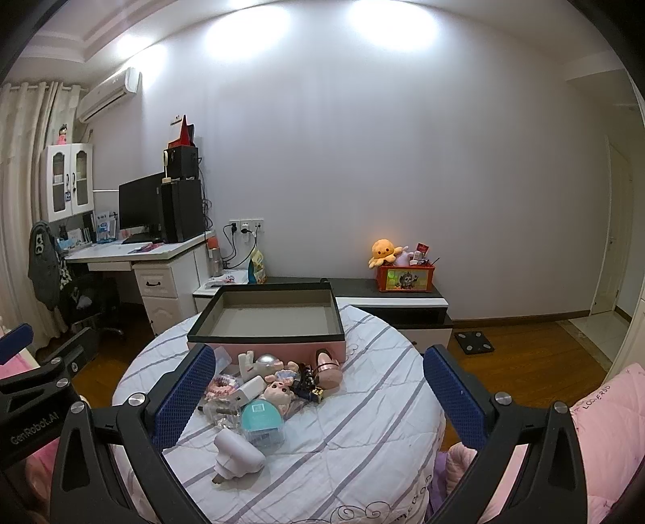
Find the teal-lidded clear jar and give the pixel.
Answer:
(263, 423)

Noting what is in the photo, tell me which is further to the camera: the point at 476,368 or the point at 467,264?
the point at 467,264

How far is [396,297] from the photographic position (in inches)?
53.12

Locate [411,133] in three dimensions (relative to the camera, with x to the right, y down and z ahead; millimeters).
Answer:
(582, -886, 1276)

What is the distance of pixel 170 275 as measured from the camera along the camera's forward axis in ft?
3.775

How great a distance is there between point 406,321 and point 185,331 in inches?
45.09

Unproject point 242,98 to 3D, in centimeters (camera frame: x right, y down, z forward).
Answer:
(-49.7, -116.6, 127.4)

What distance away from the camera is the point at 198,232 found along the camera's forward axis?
4.780ft

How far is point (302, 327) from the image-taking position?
0.521m

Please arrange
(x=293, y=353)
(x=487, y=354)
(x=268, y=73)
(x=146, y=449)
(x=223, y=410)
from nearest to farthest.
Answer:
(x=146, y=449)
(x=223, y=410)
(x=293, y=353)
(x=268, y=73)
(x=487, y=354)

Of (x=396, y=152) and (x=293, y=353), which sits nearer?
(x=293, y=353)

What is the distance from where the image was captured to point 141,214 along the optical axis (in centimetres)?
143.6

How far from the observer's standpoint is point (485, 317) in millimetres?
1643

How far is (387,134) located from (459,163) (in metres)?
0.513

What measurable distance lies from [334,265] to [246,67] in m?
1.527

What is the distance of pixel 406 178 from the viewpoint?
1384 mm

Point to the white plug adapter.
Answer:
(238,454)

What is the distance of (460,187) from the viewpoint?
53.41 inches

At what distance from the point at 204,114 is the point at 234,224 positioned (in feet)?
2.760
